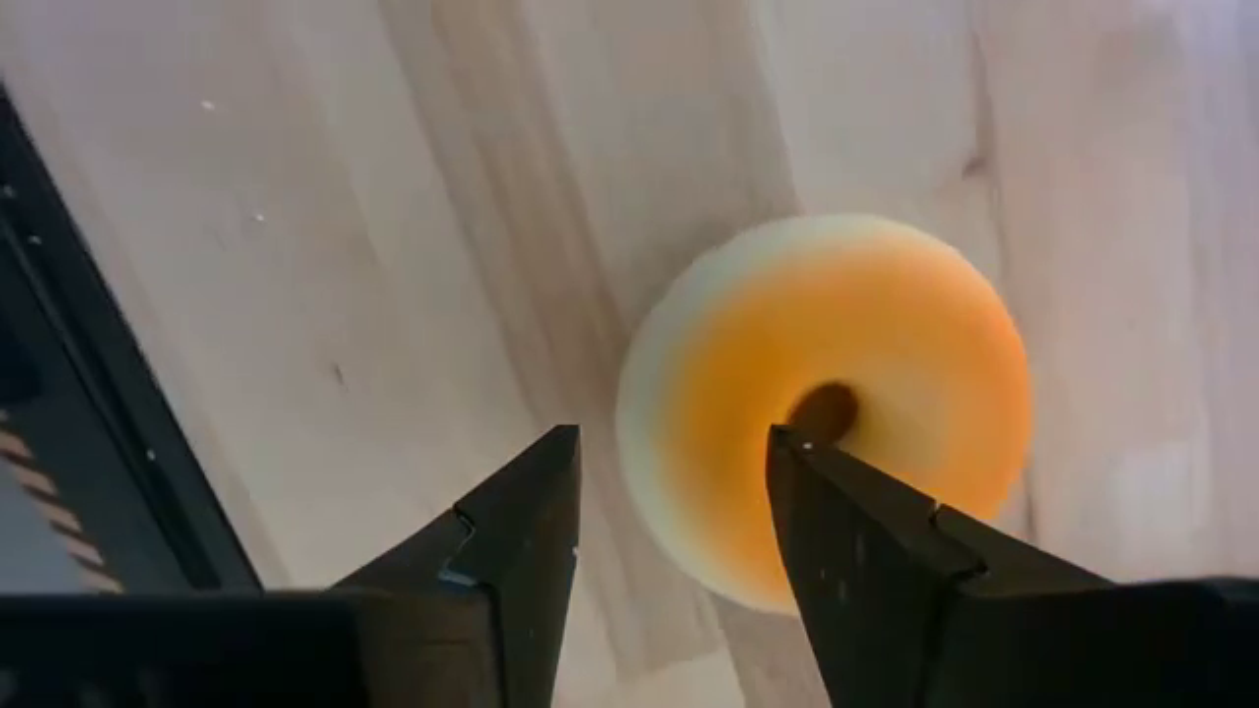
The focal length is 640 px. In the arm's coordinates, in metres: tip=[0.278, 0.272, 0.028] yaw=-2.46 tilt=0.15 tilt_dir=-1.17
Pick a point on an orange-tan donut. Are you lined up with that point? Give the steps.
Orange-tan donut: at (833, 301)
Where the gripper would land: (680, 434)
Error right in the image ≈ 0.028 m
Error up in the image ≈ 0.025 m
Image right, in the arm's axes = (cos(yaw), sin(yaw)) = (cos(-2.46), sin(-2.46)) = (-0.777, -0.630)
Image up, in the arm's axes = (-sin(yaw), cos(yaw)) = (0.630, -0.777)
Move = error right * image right + error up * image up = 0.028 * (-0.777, -0.630) + 0.025 * (0.630, -0.777) = (-0.006, -0.037) m
Target = tip + move = (0.278, 0.272) + (-0.006, -0.037) = (0.272, 0.235) m
Length of the move = sqrt((-0.006)^2 + (-0.037)^2) = 0.037 m
Lined up (within 0.02 m)? 0.037 >= 0.02, so no
